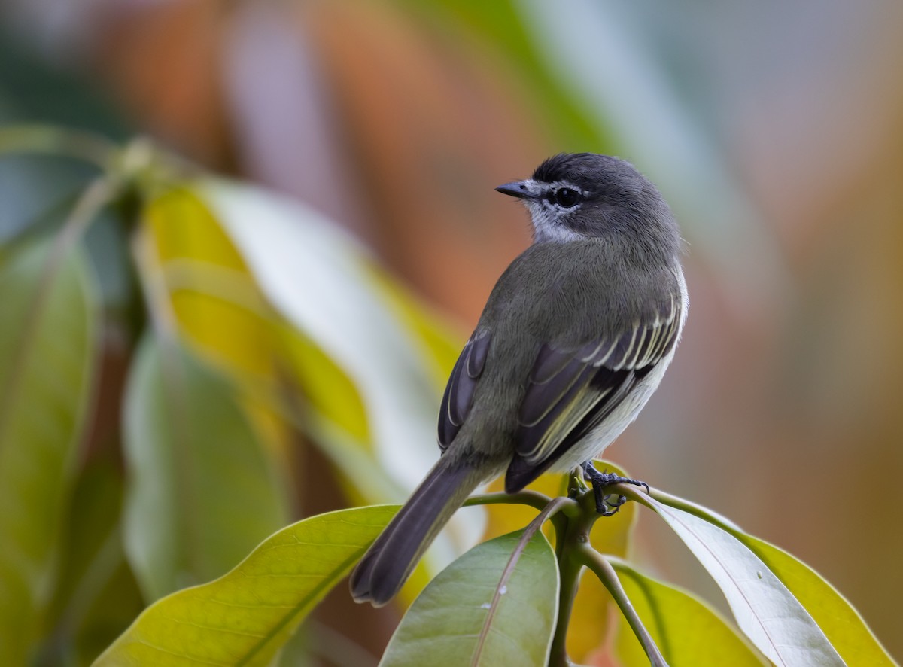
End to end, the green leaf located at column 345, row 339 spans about 0.112 m.
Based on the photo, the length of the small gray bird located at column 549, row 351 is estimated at 0.102 m.
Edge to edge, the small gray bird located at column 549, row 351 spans 0.037 m.
